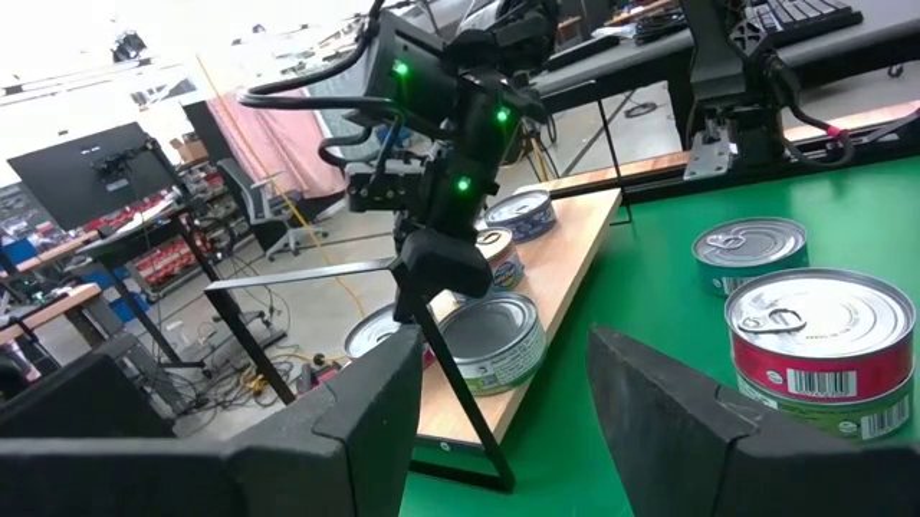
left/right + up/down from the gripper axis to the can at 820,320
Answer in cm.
It's 18.6cm right and 6.2cm down in the gripper's frame.

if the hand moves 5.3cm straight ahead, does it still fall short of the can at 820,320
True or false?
true

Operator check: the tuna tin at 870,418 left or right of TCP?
Going by the photo, right.

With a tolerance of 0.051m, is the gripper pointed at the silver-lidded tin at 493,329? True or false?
false

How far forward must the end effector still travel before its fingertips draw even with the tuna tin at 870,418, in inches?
I'd say 3.9in.

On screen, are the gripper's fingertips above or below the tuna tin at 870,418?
In the frame, the gripper's fingertips are above the tuna tin at 870,418.

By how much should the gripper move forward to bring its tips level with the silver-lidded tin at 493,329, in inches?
Around 8.4in to go.

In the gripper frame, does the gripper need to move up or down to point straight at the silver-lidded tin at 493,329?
Shift down.

